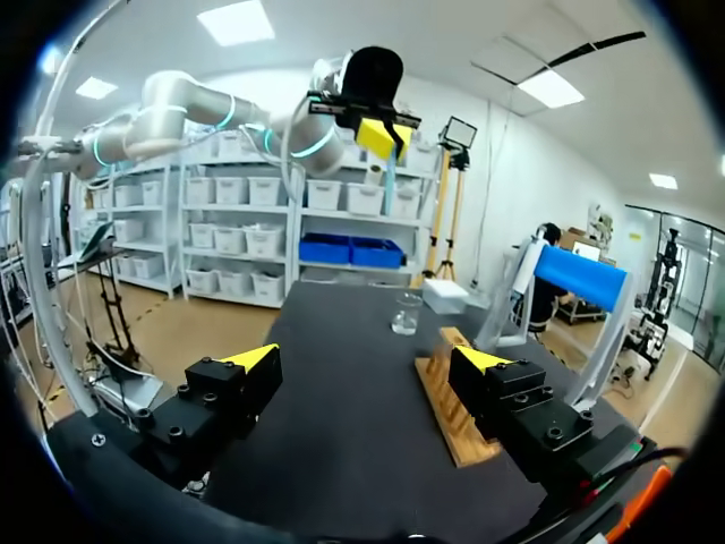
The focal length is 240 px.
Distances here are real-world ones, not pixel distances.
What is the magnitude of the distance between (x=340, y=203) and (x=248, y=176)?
40.98 inches

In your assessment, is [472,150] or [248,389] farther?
[472,150]

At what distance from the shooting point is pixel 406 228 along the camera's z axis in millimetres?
2513

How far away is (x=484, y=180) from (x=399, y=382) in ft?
8.884

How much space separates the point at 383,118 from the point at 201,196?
218.9cm

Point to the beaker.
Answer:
(406, 314)

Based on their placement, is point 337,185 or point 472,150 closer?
point 337,185

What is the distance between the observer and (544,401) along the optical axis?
0.167 ft

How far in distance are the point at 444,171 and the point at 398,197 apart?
1.486 feet

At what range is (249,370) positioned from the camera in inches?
2.92

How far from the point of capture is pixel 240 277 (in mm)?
1940

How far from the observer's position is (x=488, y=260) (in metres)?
2.688

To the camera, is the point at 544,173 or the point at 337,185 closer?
the point at 337,185

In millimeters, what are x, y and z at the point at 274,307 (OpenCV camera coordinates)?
(-877, 408, 2126)

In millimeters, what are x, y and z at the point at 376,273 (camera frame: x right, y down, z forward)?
(92, 89, 2351)

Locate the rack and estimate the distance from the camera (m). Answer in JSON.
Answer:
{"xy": [453, 410], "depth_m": 0.271}

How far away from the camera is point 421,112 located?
220.1cm

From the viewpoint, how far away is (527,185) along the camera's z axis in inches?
99.09

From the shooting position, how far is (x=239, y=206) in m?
1.798
